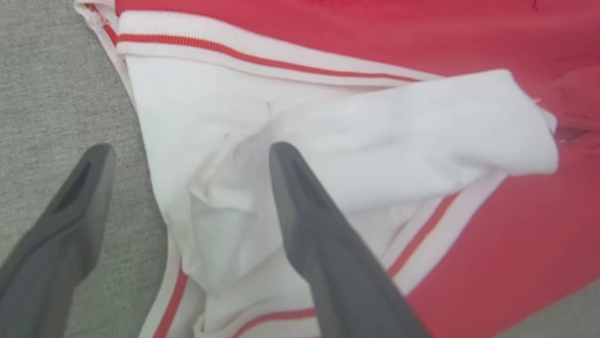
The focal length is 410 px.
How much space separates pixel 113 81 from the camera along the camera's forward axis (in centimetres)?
15.0

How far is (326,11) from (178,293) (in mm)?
130

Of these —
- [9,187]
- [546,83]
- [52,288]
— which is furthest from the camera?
[546,83]

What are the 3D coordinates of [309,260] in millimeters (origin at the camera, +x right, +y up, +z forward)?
(2, -18, 82)

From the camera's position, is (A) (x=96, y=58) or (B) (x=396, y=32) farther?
(B) (x=396, y=32)

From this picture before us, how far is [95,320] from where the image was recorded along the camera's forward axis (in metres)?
0.128

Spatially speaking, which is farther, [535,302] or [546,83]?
[546,83]

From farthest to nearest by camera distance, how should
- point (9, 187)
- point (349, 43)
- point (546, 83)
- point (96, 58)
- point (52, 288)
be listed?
point (546, 83) → point (349, 43) → point (96, 58) → point (9, 187) → point (52, 288)

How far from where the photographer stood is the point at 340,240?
0.079 metres

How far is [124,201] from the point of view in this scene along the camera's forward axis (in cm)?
14.0

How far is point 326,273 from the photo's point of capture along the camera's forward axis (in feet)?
0.251

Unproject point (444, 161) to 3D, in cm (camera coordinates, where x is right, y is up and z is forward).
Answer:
(4.7, 0.3, 14.6)

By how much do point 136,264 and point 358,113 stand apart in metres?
0.093

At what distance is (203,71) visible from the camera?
0.144 meters

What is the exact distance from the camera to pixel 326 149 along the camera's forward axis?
13.8 centimetres

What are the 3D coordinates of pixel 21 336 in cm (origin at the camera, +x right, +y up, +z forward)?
(-4.3, -2.7, 5.7)

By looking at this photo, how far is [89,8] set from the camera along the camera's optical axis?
0.501ft

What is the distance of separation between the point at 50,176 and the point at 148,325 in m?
0.063

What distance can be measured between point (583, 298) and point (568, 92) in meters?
0.091

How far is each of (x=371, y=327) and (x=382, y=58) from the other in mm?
134

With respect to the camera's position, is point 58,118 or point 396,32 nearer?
point 58,118

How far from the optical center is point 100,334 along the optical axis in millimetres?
128

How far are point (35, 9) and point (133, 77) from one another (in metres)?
0.064
